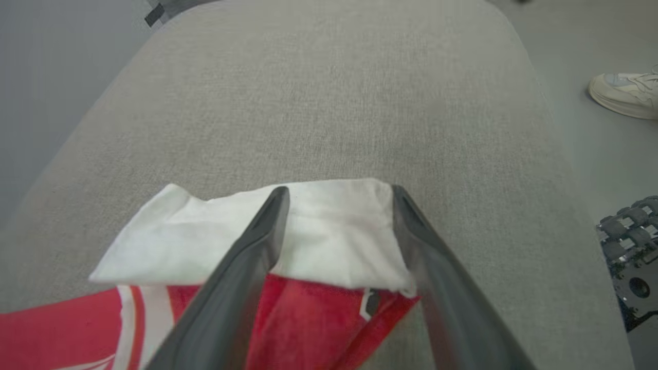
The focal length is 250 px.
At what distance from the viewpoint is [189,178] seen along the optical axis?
0.187m

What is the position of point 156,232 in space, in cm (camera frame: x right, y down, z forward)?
(-10.0, 3.3, 14.3)

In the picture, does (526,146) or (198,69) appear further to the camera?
(198,69)

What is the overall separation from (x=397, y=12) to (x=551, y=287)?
33.1 centimetres

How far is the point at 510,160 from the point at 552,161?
0.037 meters

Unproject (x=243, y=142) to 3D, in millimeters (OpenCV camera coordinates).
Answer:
(-69, -28, 203)

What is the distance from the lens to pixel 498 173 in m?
0.187

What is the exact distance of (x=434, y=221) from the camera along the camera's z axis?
166 millimetres

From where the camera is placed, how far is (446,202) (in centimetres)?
17.3

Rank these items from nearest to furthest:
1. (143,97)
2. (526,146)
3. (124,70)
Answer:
(526,146), (143,97), (124,70)

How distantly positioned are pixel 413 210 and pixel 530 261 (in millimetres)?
124

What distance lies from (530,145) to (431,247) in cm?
19.5

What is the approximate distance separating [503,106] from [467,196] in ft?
0.360

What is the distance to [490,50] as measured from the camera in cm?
26.4

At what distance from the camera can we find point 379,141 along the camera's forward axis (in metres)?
0.200

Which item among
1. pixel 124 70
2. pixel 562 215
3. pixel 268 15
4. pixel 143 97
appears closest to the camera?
pixel 562 215

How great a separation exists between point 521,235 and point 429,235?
129 mm

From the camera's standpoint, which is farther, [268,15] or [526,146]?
[268,15]

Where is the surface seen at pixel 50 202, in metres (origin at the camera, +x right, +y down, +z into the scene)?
(-0.223, 0.021, 0.190)

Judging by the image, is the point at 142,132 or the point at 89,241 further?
the point at 142,132

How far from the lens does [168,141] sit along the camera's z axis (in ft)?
0.692

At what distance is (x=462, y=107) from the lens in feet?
0.731

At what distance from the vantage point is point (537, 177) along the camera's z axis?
0.187 meters
